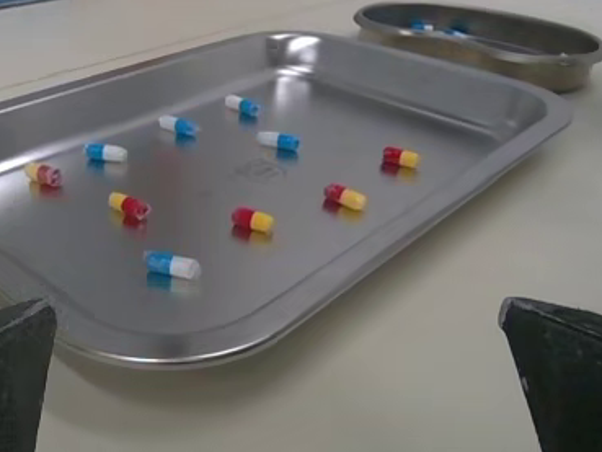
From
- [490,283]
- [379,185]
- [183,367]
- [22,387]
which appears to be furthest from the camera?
[379,185]

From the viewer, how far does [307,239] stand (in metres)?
0.268

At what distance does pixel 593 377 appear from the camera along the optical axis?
3.24 inches

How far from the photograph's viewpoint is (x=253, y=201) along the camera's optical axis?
293 millimetres

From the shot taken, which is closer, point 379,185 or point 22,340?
point 22,340

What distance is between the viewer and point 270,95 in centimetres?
41.5

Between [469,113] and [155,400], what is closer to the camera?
[155,400]

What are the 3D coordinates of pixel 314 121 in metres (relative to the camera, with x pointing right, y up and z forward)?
(0.007, 0.060, 0.381)

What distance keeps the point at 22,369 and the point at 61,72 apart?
0.392 metres

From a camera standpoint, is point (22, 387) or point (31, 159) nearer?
point (22, 387)

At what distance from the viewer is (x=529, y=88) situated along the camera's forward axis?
0.373 metres

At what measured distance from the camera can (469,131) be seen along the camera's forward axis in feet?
1.242

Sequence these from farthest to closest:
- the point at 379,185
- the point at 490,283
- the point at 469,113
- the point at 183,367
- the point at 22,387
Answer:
the point at 469,113, the point at 379,185, the point at 490,283, the point at 183,367, the point at 22,387

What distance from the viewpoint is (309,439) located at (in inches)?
6.97

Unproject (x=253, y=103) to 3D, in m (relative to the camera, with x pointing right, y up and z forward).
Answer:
(-0.028, 0.071, 0.382)

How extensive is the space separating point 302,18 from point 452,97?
0.232 m

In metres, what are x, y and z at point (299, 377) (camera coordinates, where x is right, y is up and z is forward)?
(0.000, -0.047, 0.197)

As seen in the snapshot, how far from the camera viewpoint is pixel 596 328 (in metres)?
0.083

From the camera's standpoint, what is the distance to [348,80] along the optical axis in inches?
16.96

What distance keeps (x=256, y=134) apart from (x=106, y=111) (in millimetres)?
85

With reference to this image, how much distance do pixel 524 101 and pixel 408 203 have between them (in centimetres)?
11.4

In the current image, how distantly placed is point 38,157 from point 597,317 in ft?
0.956

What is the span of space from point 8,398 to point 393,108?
356mm
